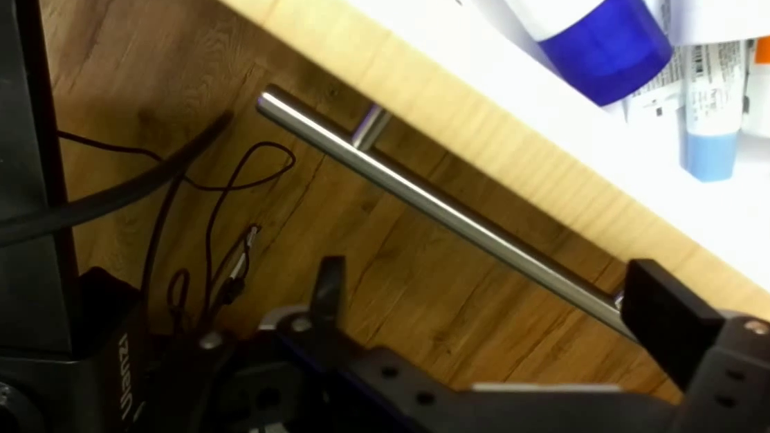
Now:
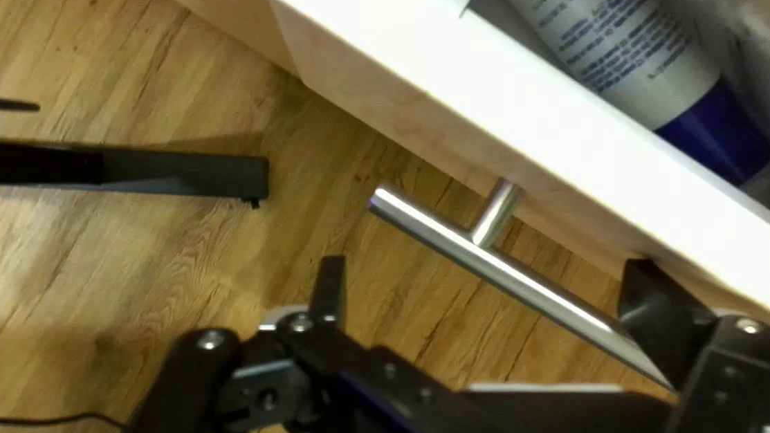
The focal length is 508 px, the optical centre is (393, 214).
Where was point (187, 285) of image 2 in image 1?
[222, 63]
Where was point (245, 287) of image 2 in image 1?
[280, 68]
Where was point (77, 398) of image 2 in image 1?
[128, 168]
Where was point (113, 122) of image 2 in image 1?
out of view
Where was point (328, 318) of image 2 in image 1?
on the gripper
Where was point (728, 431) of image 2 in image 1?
on the gripper
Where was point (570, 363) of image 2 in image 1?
hidden
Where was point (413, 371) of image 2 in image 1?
on the gripper
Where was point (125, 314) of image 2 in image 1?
[164, 90]
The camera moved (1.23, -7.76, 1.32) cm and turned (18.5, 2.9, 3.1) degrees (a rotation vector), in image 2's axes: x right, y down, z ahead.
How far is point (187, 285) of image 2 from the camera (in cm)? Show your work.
In image 1: (222, 63)
Lens distortion: small
With the camera's turn undone = (222, 63) rotated by (-18.5, -2.9, -3.1) degrees = (197, 240)
Shift in y = 240 - 285 = -45 px
Pixels from centre = 240 - 214 = 26 px
Depth = (focal length * move down - pixels from centre * move ahead) / shift = (508 * (-7.76) - 26 * 1.32) / (-45) = (-3942.08 - 34.32) / (-45) = -3976.4 / (-45) = 88.4 cm
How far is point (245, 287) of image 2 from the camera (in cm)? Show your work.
In image 1: (280, 68)
Lens distortion: small
With the camera's turn undone = (280, 68) rotated by (-18.5, -2.9, -3.1) degrees = (254, 242)
Shift in y = 242 - 287 = -45 px
Pixels from centre = 242 - 214 = 28 px
Depth = (focal length * move down - pixels from centre * move ahead) / shift = (508 * (-7.76) - 28 * 1.32) / (-45) = (-3942.08 - 36.96) / (-45) = -3979.04 / (-45) = 88.4 cm
